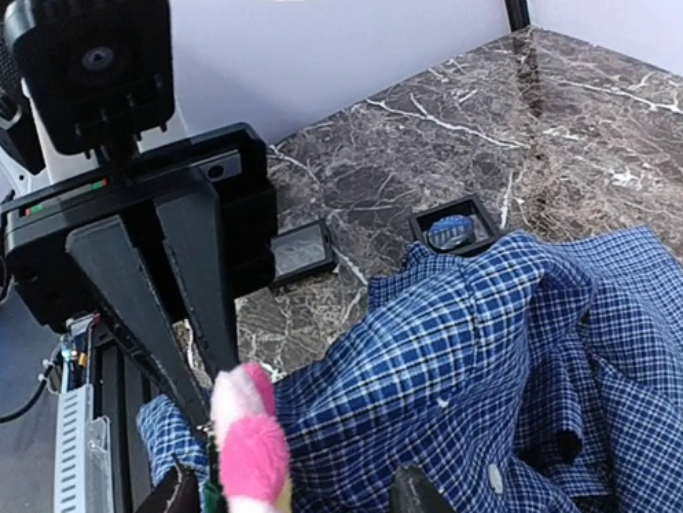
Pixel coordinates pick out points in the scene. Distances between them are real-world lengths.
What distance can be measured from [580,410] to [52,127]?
0.30m

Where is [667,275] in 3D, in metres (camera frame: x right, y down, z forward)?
(0.252, 0.016, 0.304)

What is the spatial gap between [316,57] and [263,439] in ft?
2.22

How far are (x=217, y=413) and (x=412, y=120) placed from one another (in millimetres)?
562

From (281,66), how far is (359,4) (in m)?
0.16

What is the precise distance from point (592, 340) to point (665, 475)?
10.1 centimetres

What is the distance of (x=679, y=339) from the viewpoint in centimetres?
26.5

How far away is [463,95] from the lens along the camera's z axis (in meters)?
0.61

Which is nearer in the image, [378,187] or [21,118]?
[21,118]

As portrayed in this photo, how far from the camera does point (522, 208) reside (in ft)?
1.38

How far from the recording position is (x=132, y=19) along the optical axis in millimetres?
83

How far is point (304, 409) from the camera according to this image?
4.85 inches

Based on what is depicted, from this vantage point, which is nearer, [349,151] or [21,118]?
[21,118]

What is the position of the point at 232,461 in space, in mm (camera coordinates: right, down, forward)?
(-19, 37, 78)

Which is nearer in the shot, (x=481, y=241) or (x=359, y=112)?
(x=481, y=241)

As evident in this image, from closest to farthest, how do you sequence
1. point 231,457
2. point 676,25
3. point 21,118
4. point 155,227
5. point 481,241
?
1. point 231,457
2. point 155,227
3. point 21,118
4. point 481,241
5. point 676,25

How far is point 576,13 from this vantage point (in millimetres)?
620

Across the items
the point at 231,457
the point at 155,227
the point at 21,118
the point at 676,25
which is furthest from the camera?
the point at 676,25

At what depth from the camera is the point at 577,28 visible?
0.64m

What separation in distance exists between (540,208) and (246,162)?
1.089 feet

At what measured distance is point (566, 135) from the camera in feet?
1.57

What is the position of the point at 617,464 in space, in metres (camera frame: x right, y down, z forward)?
(0.163, 0.119, 0.225)

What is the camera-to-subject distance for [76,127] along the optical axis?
0.331 ft
